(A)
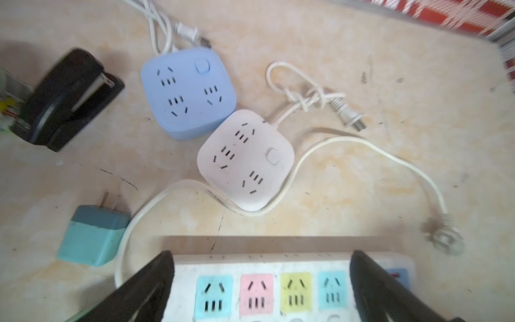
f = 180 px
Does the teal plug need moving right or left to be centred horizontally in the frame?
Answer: right
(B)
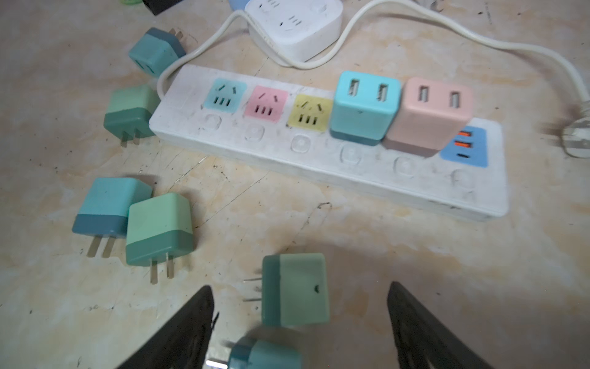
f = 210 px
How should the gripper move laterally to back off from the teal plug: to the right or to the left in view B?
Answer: right
